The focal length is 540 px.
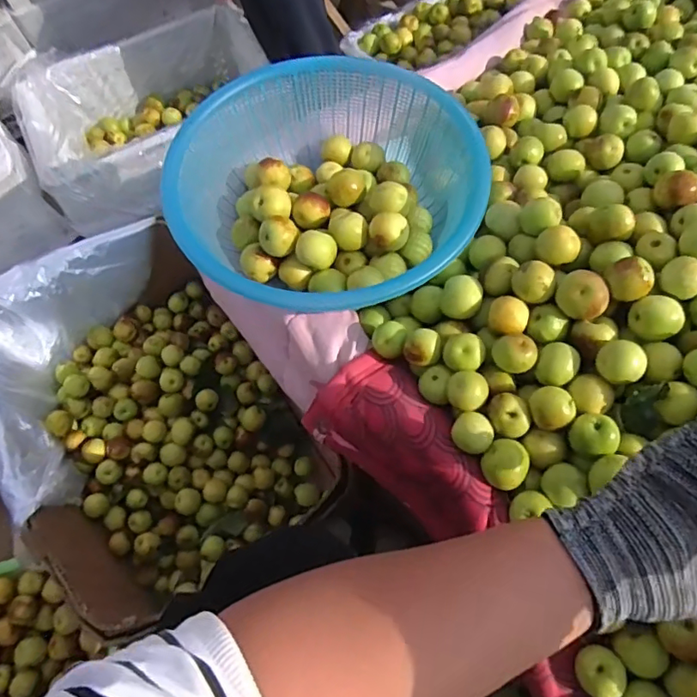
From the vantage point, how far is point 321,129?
57.4 cm

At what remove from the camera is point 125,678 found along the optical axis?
216mm

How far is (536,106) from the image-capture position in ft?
1.992

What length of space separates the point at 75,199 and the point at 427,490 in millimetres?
725

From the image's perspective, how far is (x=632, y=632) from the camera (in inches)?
14.58

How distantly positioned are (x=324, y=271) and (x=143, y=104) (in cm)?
79.5

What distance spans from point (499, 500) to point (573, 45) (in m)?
0.561

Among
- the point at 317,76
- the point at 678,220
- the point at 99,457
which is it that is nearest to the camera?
the point at 678,220

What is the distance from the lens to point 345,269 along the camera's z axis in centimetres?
49.2

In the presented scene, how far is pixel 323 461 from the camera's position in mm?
806

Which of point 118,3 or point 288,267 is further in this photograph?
point 118,3

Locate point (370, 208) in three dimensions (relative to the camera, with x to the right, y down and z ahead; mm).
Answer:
(21, -133, 506)

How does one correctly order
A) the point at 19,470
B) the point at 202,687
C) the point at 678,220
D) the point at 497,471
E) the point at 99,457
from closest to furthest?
the point at 202,687 → the point at 497,471 → the point at 678,220 → the point at 19,470 → the point at 99,457

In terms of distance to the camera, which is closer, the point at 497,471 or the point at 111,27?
the point at 497,471

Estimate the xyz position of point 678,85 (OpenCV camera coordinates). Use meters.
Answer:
(0.349, -0.278, 0.565)

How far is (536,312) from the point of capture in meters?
0.441

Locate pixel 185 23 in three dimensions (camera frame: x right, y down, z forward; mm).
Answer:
(-304, -607, 1000)

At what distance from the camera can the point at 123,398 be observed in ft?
2.686

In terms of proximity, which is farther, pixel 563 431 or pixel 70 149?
pixel 70 149

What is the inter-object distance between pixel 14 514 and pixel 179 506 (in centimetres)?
20.0

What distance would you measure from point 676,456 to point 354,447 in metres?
0.273

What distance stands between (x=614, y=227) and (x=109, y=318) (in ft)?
2.415

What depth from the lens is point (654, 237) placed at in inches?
16.89
